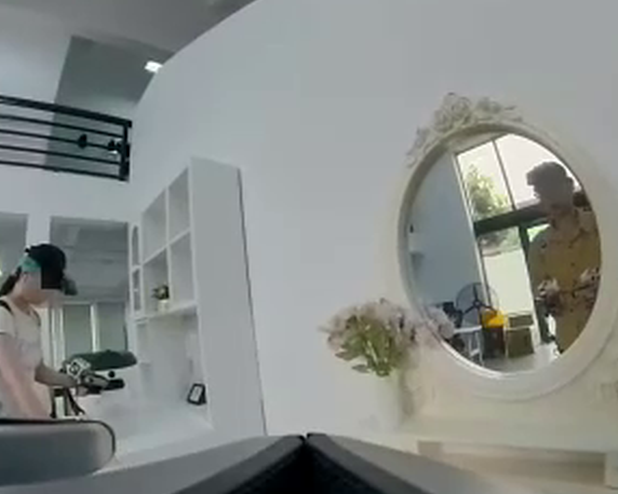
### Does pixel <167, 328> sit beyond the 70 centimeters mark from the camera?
yep

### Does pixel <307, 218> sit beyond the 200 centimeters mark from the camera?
nope

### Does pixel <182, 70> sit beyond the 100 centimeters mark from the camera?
yep

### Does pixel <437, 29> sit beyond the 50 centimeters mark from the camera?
yep

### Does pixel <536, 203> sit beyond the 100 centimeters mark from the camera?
nope

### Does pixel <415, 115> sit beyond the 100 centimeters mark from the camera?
nope

